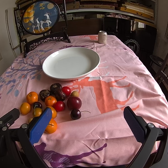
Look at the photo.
Input: Given the spot at pixel column 112, row 75 and the empty white plate at pixel column 71, row 63, return the one closer to the camera.
Output: spot at pixel column 112, row 75
Input: What's the distance from my viewpoint to the spot at pixel column 63, row 84? Give it in cm. Just the number.
Output: 30.5
Input: How far from the camera would you say the plum at pixel column 74, row 102 is? Give it in cm. Just the number.
Output: 21.9
Input: what is distance of the drink can at pixel column 102, row 37 to the camera
Give it in cm. Just the number.
Output: 53.0
Input: depth from camera for the dark carved stand at pixel column 41, row 17
Give it in cm. Just the number.
Output: 44.4
Input: Say whether the spot at pixel column 75, row 31 sits closer to the lens than the spot at pixel column 58, row 85 does. Return a boolean.
Output: False
Input: At what distance from the camera does the spot at pixel column 112, row 30 appear? Give it in cm. Just the number.
Output: 105.6
Input: i need the depth for the spot at pixel column 136, row 49
Give it in cm. Just the number.
Output: 115.4
